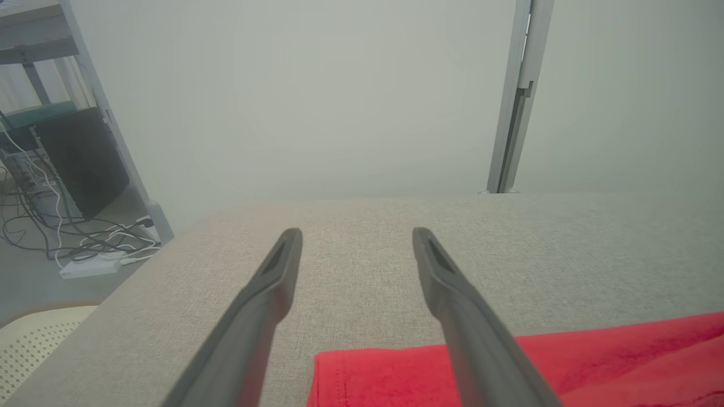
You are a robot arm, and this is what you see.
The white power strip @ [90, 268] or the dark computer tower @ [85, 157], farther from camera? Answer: dark computer tower
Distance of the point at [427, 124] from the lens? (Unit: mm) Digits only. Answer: 640
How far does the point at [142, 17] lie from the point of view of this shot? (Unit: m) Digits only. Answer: 0.557
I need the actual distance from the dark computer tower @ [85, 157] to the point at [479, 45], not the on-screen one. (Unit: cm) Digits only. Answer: 173.9
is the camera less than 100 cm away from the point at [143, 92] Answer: Yes
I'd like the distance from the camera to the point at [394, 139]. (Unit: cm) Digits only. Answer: 66.0
